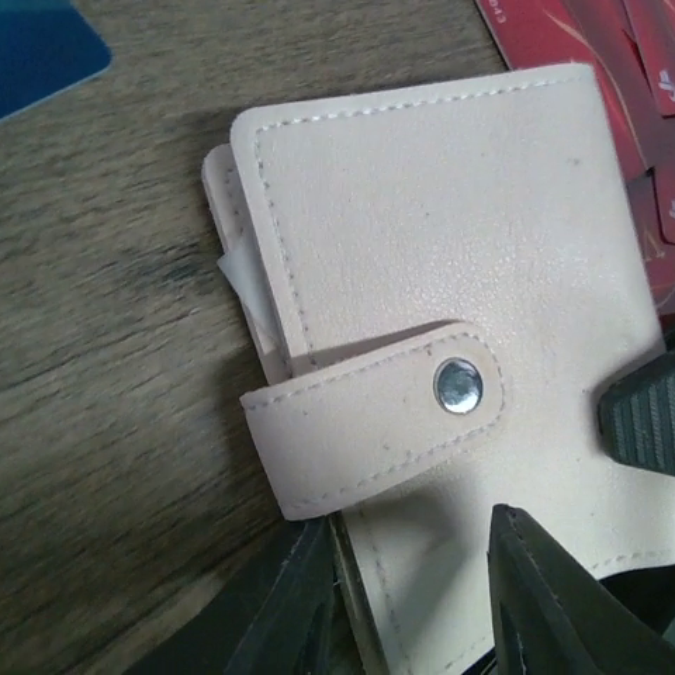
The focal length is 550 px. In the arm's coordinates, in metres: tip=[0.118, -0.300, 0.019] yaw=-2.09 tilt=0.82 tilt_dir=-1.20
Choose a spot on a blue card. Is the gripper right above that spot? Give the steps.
Blue card: pixel (18, 49)
Spot straight below the gripper: (411, 543)
Offset right in the picture ≈ -0.063 m
Offset up in the picture ≈ 0.077 m
Picture right, in the arm's axes = (cos(yaw), sin(yaw)) = (cos(-2.09), sin(-2.09)) = (-0.496, -0.868)
Picture up, in the arm's axes = (-sin(yaw), cos(yaw)) = (0.868, -0.496)
Move = offset right × picture right + offset up × picture up = -0.063 × (-0.496, -0.868) + 0.077 × (0.868, -0.496) = (0.098, 0.016) m
New position = tip + move = (0.118, -0.300) + (0.098, 0.016) = (0.216, -0.284) m
Length of the move = √(0.098² + 0.016²) = 0.099 m
Lined up (within 0.02 m)? 0.099 ≥ 0.02, so no
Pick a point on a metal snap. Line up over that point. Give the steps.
Metal snap: pixel (456, 380)
Spot straight below the gripper: (411, 543)
Offset right in the picture ≈ 0.002 m
Offset up in the picture ≈ 0.028 m
Picture right, in the arm's axes = (cos(yaw), sin(yaw)) = (cos(-2.09), sin(-2.09)) = (-0.496, -0.868)
Picture up, in the arm's axes = (-sin(yaw), cos(yaw)) = (0.868, -0.496)
Move = offset right × picture right + offset up × picture up = 0.002 × (-0.496, -0.868) + 0.028 × (0.868, -0.496) = (0.023, -0.016) m
New position = tip + move = (0.118, -0.300) + (0.023, -0.016) = (0.141, -0.316) m
Length of the move = √(0.023² + (-0.016)²) = 0.028 m
Already lined up (within 0.02 m)? 0.028 ≥ 0.02, so no
